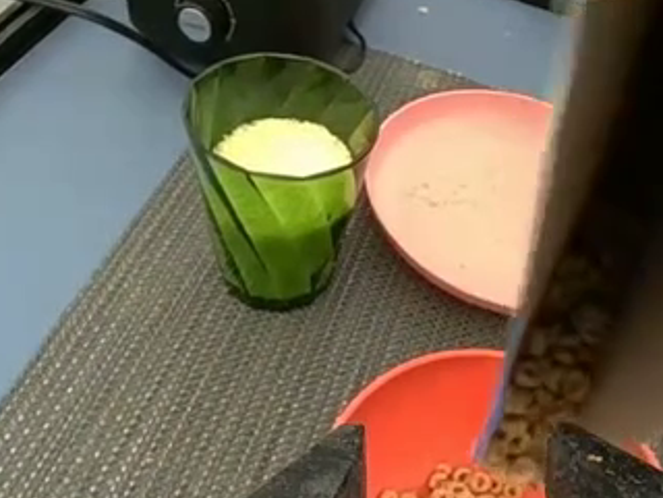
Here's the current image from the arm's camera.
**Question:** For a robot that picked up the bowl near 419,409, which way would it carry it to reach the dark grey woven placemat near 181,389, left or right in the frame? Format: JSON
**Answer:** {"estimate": "left"}

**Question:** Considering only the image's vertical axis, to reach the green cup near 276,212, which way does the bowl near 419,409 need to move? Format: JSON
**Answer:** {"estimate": "up"}

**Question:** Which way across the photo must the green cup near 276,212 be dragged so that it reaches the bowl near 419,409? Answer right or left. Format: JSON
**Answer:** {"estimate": "right"}

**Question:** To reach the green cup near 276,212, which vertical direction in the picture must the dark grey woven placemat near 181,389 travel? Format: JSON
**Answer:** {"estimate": "up"}

